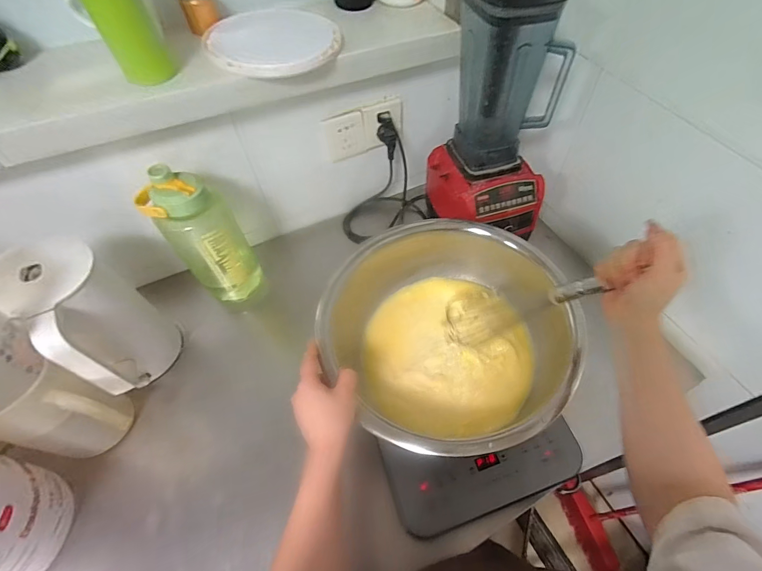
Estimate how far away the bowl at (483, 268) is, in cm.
58.5
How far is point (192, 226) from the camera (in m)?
0.62
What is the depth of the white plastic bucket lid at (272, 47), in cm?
59.2
